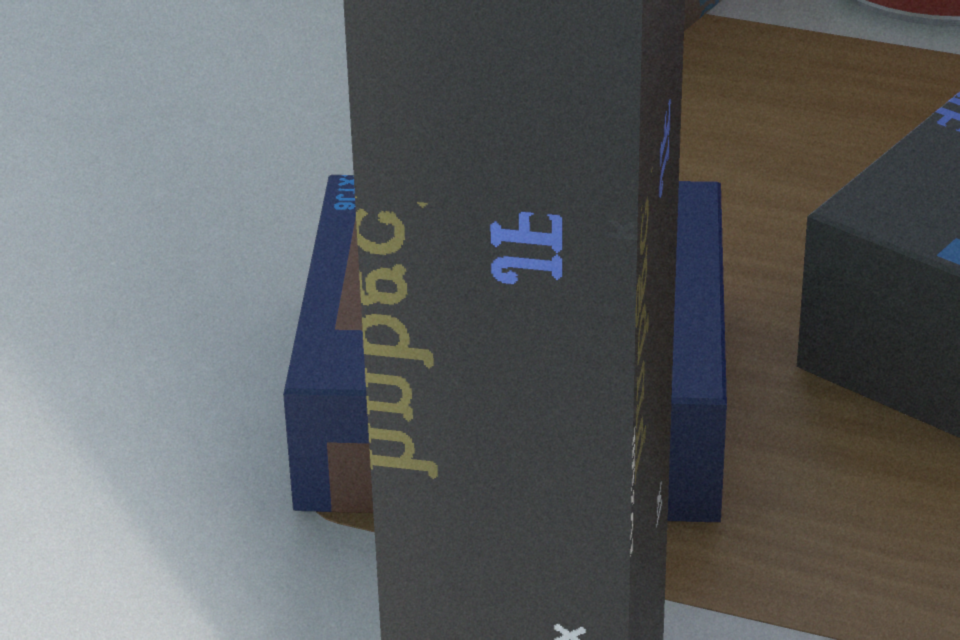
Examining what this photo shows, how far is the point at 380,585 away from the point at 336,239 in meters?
0.14

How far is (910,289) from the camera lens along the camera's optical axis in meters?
0.46

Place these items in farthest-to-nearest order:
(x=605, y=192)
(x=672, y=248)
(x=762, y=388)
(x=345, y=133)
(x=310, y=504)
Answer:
(x=345, y=133), (x=762, y=388), (x=310, y=504), (x=672, y=248), (x=605, y=192)

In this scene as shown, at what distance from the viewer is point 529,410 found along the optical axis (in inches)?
12.95

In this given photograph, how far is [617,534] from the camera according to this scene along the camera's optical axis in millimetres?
339

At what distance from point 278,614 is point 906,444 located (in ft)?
0.41

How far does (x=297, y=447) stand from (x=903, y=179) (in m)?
0.13

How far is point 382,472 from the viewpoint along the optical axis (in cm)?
34.0

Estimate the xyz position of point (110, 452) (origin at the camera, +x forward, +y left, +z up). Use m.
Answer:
(0.475, 0.071, -0.025)

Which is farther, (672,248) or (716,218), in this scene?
(716,218)

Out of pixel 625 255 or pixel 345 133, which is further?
pixel 345 133

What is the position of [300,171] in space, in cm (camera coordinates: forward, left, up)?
(55.4, 4.0, 3.3)

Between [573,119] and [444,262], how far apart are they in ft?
0.09

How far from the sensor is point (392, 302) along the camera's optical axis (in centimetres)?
32.3

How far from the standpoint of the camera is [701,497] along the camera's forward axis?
0.45 metres

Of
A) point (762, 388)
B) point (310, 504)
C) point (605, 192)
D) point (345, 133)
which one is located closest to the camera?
point (605, 192)

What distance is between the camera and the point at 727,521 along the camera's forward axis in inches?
17.89

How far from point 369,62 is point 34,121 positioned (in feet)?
0.94

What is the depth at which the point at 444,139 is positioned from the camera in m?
0.31

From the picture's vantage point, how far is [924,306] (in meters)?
0.46

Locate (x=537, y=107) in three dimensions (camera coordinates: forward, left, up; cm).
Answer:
(30.1, -0.7, 2.6)
